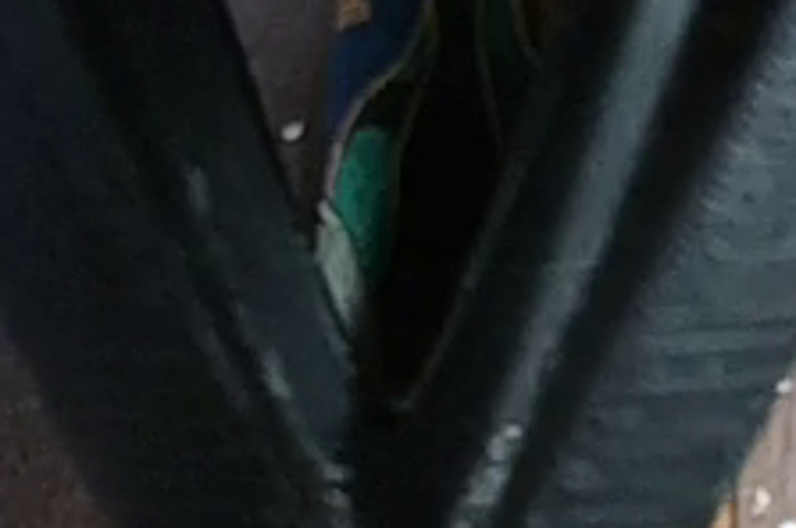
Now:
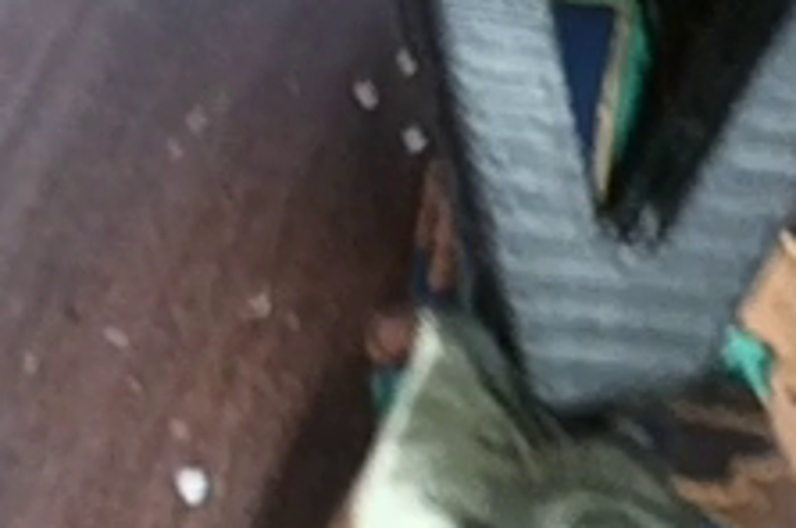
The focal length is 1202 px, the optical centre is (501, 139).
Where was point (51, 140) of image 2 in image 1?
out of view
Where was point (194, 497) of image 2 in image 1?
out of view
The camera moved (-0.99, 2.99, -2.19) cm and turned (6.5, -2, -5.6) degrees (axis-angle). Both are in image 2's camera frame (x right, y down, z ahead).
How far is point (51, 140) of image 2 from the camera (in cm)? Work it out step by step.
Same point in image 1: out of view, so can't triangulate
Estimated depth ≈ 14.5 cm
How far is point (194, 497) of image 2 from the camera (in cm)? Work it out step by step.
Same point in image 1: out of view, so can't triangulate
Estimated depth ≈ 11.4 cm
